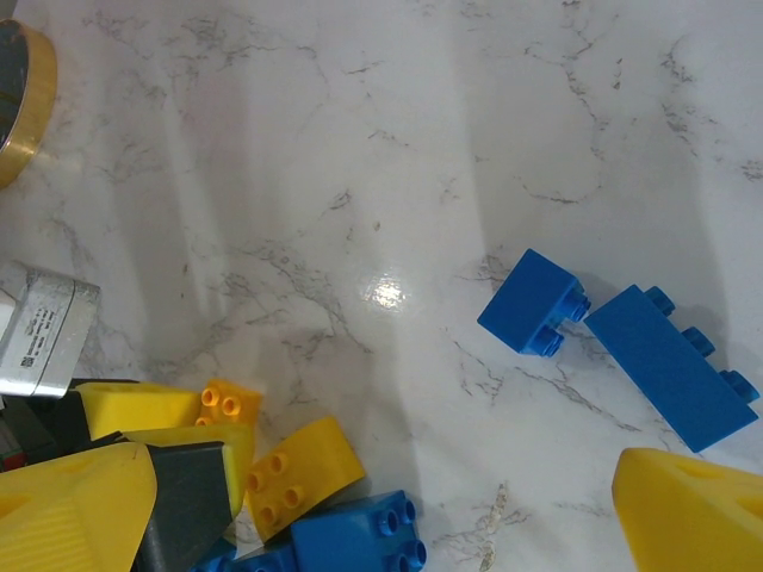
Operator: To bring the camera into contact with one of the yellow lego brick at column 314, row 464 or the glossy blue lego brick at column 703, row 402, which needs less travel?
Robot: The glossy blue lego brick
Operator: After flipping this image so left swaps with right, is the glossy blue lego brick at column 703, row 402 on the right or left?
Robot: Left
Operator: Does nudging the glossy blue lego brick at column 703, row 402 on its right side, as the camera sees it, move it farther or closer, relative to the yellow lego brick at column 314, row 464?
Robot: Closer
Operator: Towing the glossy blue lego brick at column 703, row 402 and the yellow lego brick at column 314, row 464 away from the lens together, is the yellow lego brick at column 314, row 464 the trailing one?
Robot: No
